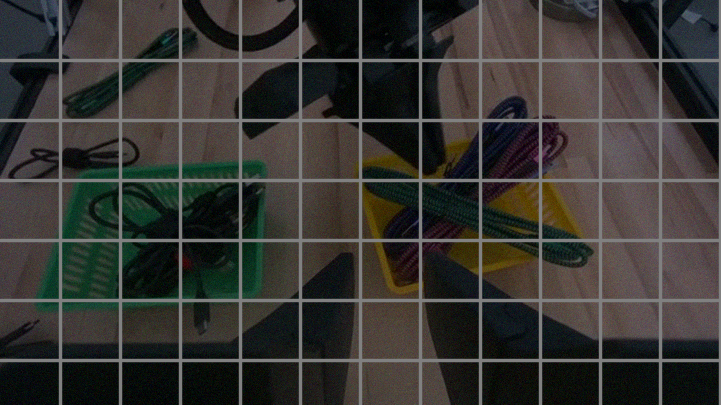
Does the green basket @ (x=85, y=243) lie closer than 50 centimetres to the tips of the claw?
Yes.
